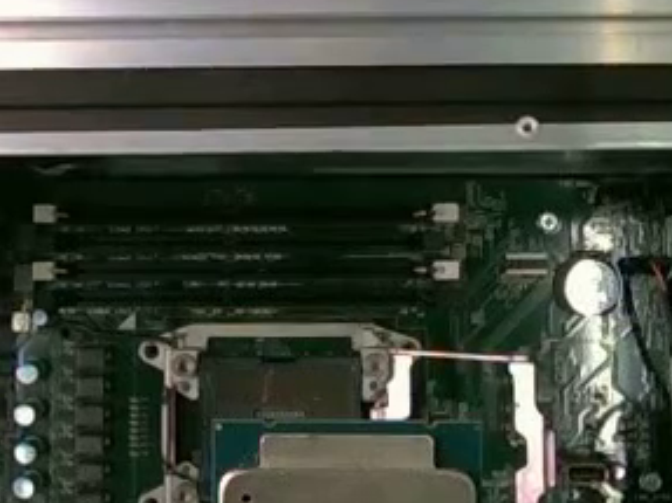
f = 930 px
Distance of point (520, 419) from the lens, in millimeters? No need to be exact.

298

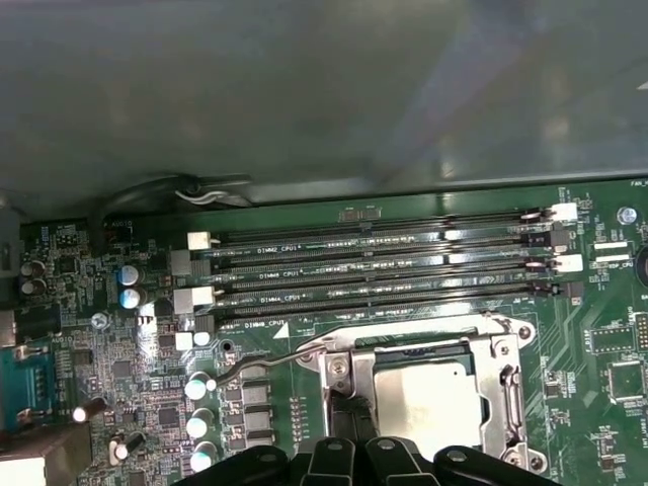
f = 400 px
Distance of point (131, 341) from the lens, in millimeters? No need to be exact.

163

